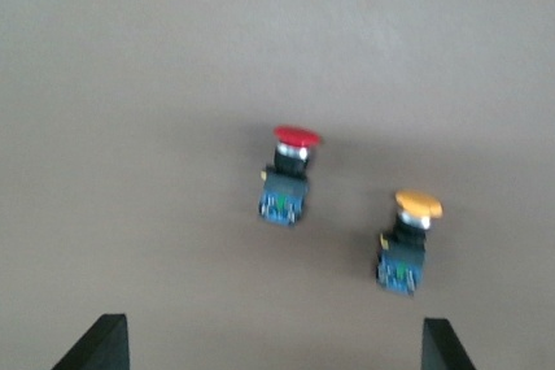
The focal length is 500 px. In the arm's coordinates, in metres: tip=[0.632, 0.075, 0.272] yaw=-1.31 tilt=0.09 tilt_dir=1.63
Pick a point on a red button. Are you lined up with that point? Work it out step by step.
Red button: pixel (288, 173)
Where the gripper would land: (324, 184)
Error right in the picture ≈ -0.029 m
Error up in the picture ≈ 0.014 m
Picture right, in the arm's axes = (cos(yaw), sin(yaw)) = (cos(-1.31), sin(-1.31)) = (0.258, -0.966)
Picture up, in the arm's axes = (-sin(yaw), cos(yaw)) = (0.966, 0.258)
Move = error right * picture right + error up * picture up = -0.029 * (0.258, -0.966) + 0.014 * (0.966, 0.258) = (0.006, 0.032) m
Target = tip + move = (0.632, 0.075) + (0.006, 0.032) = (0.638, 0.107) m
Length of the move = sqrt(0.006^2 + 0.032^2) = 0.033 m
Lined up (within 0.02 m)? 0.033 >= 0.02, so no
